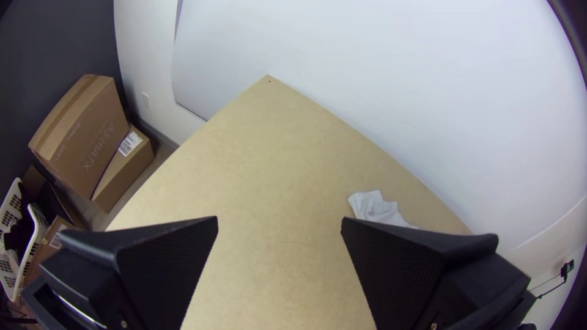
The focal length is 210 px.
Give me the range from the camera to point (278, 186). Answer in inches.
~15.8 in.
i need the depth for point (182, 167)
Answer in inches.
~14.1 in.
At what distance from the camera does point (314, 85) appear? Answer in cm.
~55.4 cm.
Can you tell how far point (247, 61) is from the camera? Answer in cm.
~58.4 cm.
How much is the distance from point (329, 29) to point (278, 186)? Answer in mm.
~390 mm.
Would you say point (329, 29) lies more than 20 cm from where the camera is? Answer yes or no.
Yes.
